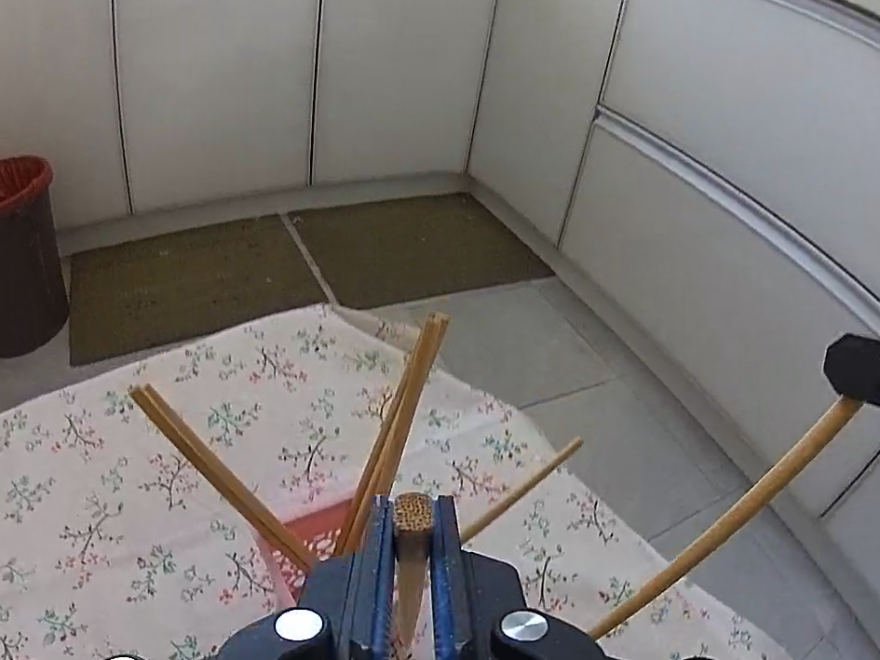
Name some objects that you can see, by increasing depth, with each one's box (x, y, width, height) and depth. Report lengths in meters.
brown floor mat: [69, 216, 256, 150], 1.024 m
brown floor mat: [291, 194, 260, 114], 1.211 m

